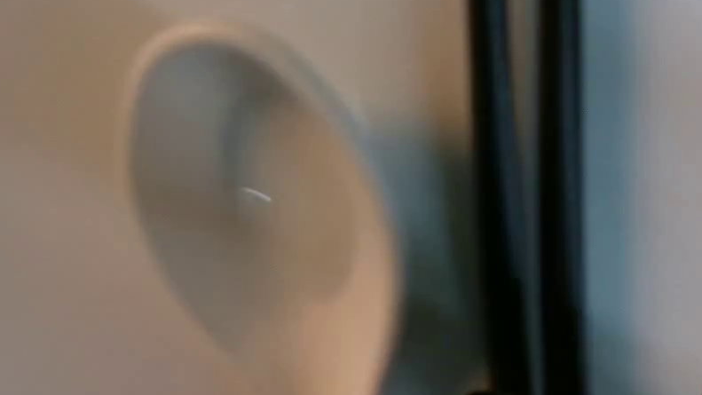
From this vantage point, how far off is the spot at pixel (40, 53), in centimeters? 13
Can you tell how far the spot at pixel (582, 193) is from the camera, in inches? 5
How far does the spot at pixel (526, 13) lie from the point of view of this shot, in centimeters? 13
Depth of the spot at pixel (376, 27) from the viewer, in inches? 5
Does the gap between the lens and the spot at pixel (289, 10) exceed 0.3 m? nope
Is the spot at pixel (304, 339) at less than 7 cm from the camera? nope
